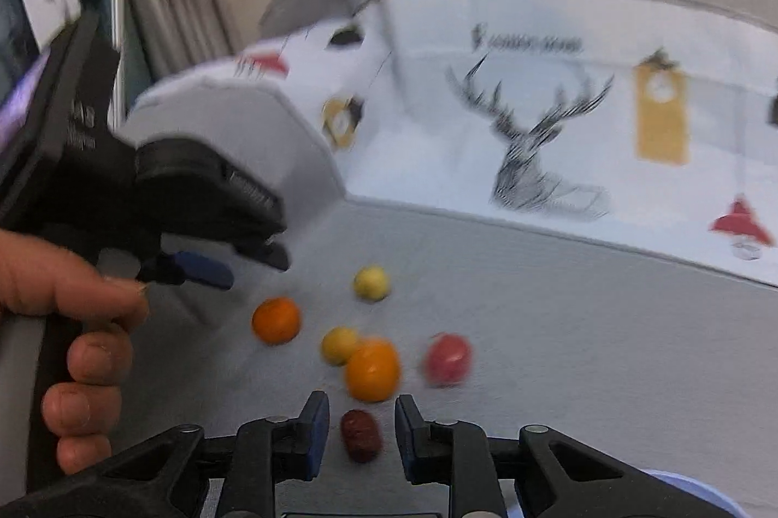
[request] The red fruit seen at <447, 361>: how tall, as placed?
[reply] 23 mm.
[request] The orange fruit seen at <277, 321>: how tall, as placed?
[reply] 25 mm.
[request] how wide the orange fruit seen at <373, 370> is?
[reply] 35 mm.
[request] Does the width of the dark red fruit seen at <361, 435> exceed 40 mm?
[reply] No.
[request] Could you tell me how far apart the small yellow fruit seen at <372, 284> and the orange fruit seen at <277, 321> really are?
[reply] 77 mm.
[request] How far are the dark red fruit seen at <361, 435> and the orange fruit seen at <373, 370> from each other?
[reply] 42 mm.
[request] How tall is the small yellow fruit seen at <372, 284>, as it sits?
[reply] 22 mm.
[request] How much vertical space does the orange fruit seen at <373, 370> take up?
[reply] 26 mm.
